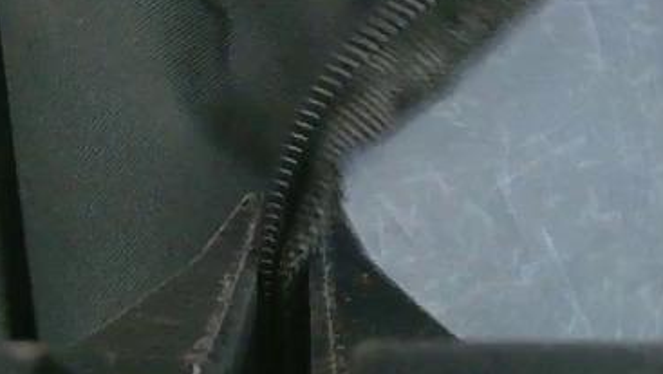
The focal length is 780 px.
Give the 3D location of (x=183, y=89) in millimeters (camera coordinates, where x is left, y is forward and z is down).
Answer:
(44, 231, -29)

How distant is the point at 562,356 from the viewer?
35 mm

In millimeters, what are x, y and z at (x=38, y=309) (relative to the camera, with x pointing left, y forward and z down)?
(84, 230, 35)

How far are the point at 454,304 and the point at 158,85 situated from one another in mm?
109

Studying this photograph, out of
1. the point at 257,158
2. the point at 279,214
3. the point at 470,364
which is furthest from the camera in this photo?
the point at 257,158

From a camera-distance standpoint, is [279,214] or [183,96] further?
[183,96]

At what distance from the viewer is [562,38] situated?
0.822 feet

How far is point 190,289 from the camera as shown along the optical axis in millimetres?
98

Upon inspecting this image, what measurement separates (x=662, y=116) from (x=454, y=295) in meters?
0.105

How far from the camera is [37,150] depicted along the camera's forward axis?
233mm

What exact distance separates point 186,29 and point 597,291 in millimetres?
157

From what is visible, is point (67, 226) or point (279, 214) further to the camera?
point (67, 226)

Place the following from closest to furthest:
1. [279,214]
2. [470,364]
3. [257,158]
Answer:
[470,364]
[279,214]
[257,158]

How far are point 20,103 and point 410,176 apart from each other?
119mm

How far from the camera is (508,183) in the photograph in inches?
9.54

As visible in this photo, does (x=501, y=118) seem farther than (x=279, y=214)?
Yes

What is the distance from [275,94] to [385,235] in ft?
0.171

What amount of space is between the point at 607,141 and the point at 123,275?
0.160m

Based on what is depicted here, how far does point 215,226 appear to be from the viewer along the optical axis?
0.222 meters

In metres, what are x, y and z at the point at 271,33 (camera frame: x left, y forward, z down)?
(0.018, 0.235, -0.047)

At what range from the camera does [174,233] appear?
0.222 meters

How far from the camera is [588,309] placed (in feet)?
0.851

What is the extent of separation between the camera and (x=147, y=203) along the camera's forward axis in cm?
22.5
